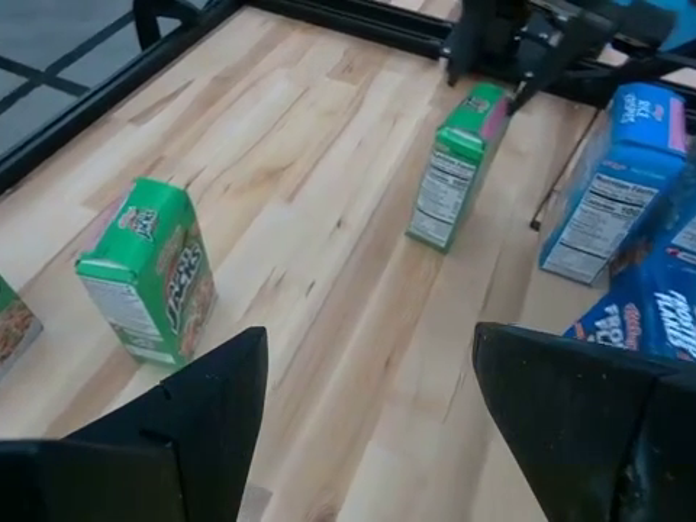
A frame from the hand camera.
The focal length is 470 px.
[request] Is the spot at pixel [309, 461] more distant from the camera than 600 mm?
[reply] no
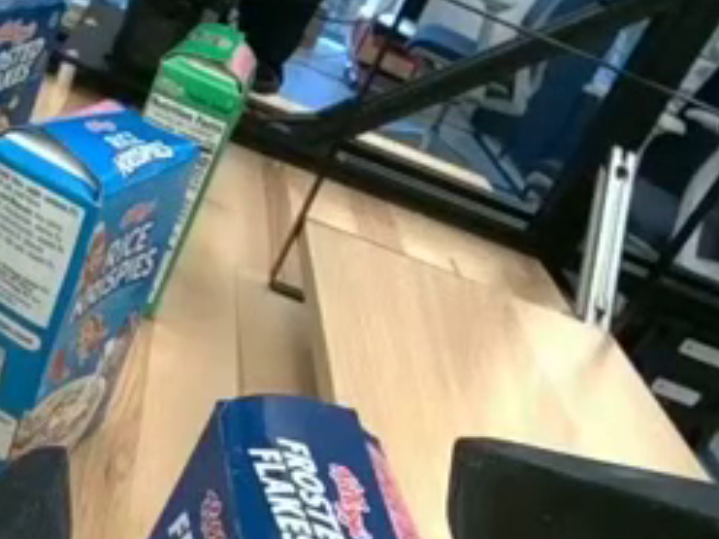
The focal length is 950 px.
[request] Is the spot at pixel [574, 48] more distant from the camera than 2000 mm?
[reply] no
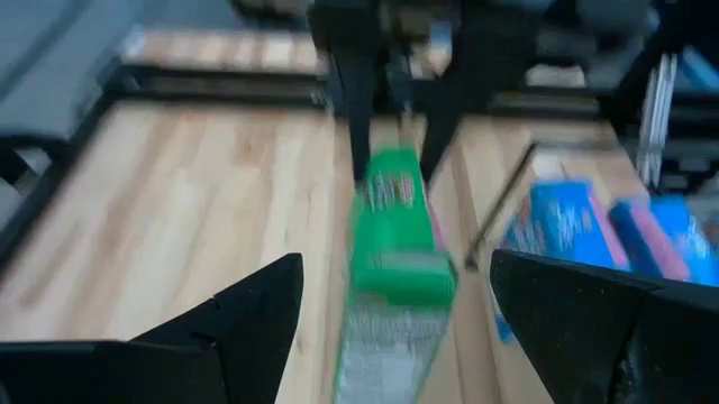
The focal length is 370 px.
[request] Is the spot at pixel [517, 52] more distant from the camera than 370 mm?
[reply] no
